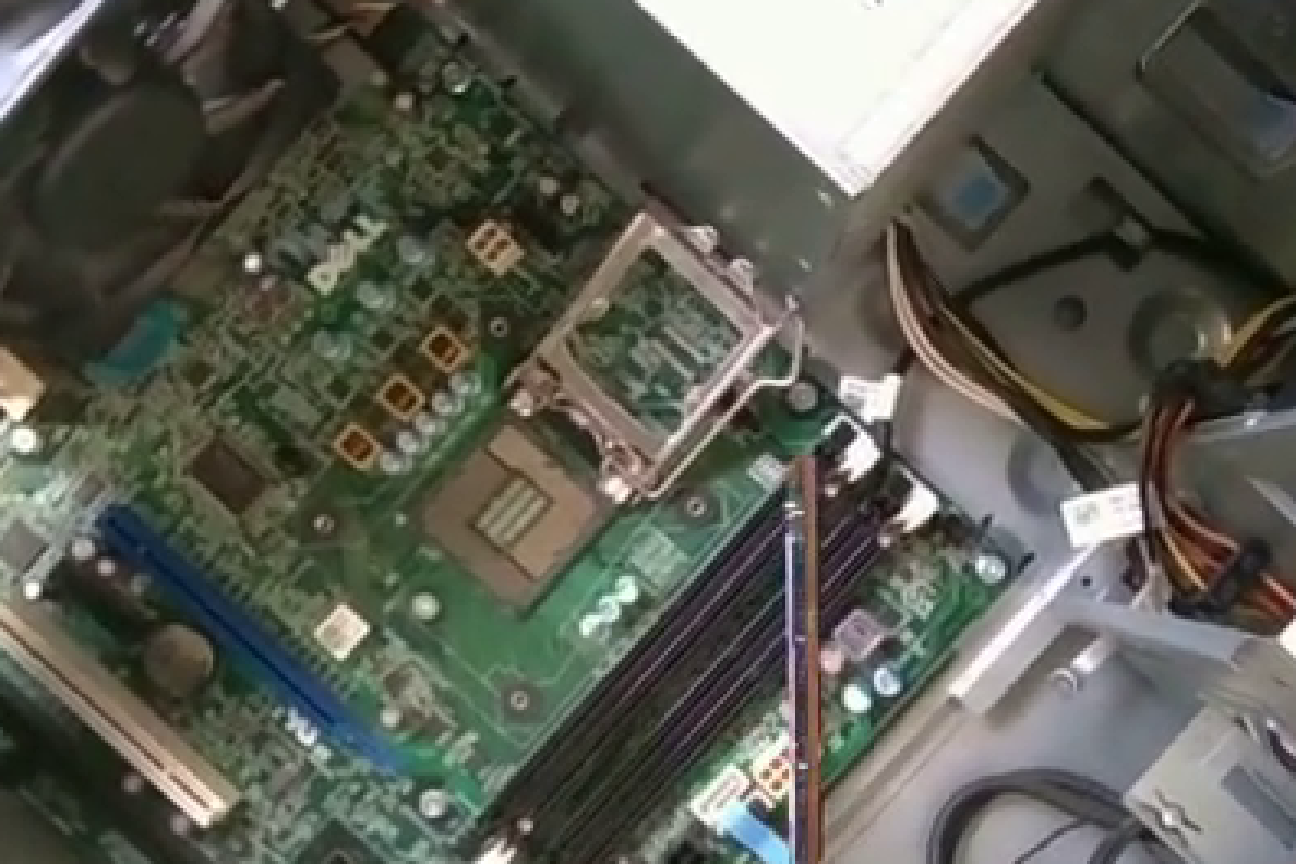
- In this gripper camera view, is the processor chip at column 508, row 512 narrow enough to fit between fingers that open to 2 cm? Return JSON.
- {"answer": false}
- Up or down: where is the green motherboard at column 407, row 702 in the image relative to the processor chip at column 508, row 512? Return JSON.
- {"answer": "down"}
